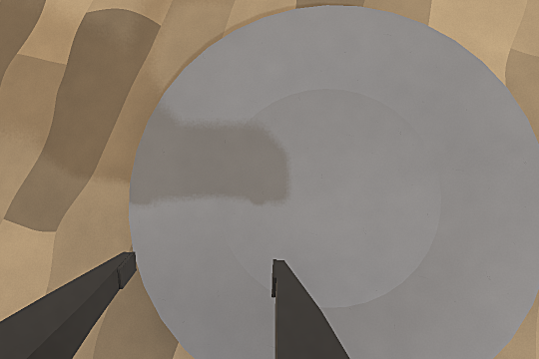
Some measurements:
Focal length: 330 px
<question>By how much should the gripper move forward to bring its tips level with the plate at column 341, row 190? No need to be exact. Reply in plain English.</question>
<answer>Depth-wise, along the approach, the plate lies in front of the fingers by 3 in.</answer>
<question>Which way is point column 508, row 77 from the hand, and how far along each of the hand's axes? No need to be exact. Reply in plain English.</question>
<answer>My fingers reach point column 508, row 77 once I move 7 in right, 3 in up and 4 in forward.</answer>
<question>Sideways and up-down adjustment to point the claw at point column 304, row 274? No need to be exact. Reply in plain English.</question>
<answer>Aiming the tool tip at point column 304, row 274 without moving forward requires 2 in right and 1 in down.</answer>
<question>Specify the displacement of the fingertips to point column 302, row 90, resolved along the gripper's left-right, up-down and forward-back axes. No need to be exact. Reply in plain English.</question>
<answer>Measured from the fingertips in the gripper frame, point column 302, row 90 lies 2 in right, 3 in up and 4 in forward.</answer>
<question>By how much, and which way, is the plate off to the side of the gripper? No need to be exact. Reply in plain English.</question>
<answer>The left/right displacement of the plate relative to the tool tip is 3 in right.</answer>
